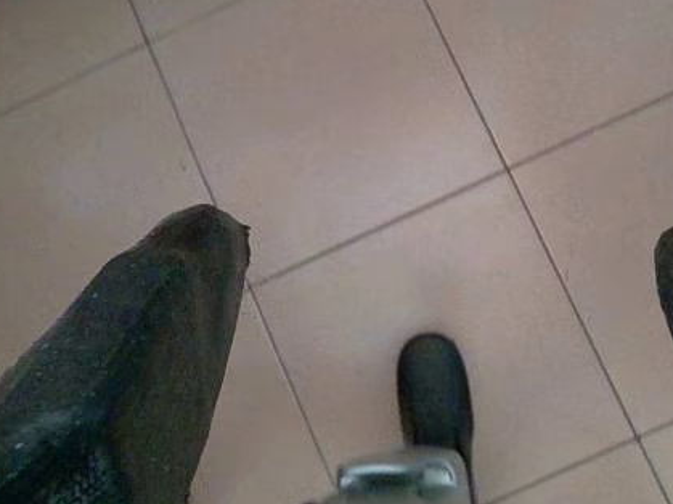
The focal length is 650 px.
Q: Camera-to-spot at pixel (649, 77) range?
A: About 24.5 inches.
Q: Estimate the real-world distance between the spot at pixel (92, 384) and the spot at pixel (606, 447).
A: It comes to 26.0 inches.
Q: In this picture, how far from the camera is the spot at pixel (92, 384)?
A: I'd say 2.4 inches.
Q: How far does the spot at pixel (228, 203) lie from the point of view of this shot?
A: About 27.1 inches from the camera.
Q: I'd like to know the distance between the spot at pixel (151, 161) and the spot at pixel (358, 16).
A: Approximately 10.6 inches.
